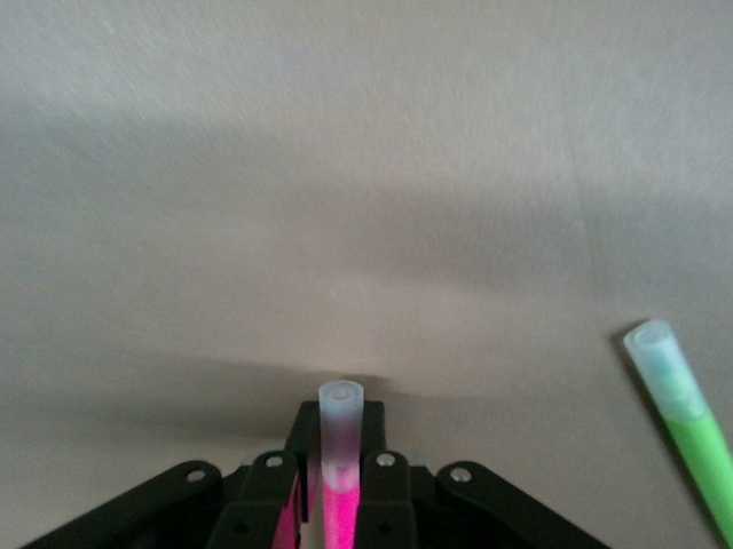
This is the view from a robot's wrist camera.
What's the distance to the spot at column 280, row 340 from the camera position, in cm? 16.0
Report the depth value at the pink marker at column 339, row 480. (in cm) 15.1
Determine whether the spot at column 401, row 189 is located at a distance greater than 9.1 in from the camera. no
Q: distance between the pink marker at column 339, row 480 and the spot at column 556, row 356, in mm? 89
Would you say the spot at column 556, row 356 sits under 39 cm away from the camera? yes
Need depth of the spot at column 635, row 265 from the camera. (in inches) 6.0
